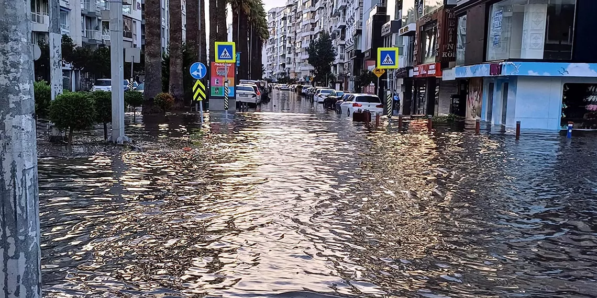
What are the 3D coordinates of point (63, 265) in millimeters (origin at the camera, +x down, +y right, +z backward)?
(1239, -2487, -6758)

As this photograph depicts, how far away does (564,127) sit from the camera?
3103 centimetres

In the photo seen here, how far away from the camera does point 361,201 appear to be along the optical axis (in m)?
10.6

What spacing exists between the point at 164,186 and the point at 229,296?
5950mm

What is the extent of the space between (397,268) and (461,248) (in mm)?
1222

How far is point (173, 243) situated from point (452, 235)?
362cm

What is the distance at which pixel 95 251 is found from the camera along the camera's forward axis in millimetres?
7316

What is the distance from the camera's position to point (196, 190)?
1130 cm

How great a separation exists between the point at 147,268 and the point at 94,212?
2897mm

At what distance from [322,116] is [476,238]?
96.6 feet

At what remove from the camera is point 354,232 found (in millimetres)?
8445

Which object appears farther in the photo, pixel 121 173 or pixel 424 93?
pixel 424 93

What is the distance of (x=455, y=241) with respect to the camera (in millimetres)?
8125

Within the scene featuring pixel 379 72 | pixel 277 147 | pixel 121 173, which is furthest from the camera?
pixel 379 72

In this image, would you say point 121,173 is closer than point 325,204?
No

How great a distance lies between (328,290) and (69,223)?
4.13m

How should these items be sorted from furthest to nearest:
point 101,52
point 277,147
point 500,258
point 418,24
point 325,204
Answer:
point 101,52 → point 418,24 → point 277,147 → point 325,204 → point 500,258

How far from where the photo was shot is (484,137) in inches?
1000

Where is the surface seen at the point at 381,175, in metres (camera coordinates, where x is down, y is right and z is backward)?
(0.56, 1.76, -13.57)

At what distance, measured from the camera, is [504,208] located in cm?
1026

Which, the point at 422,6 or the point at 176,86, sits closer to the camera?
the point at 176,86

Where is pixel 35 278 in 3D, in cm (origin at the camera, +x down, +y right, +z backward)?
(80, -162, -393)

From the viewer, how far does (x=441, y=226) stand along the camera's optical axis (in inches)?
352
